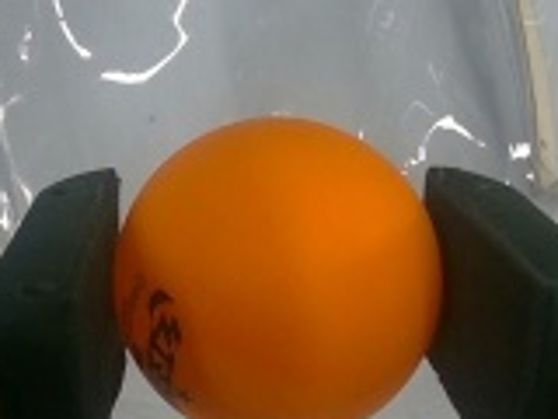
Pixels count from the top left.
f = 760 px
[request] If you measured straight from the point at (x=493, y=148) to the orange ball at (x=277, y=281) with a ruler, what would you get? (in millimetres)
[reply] 254
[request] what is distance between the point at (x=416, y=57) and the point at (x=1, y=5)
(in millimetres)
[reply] 172
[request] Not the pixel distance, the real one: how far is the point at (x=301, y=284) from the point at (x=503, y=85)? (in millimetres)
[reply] 260
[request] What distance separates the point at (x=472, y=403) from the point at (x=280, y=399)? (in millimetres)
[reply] 23
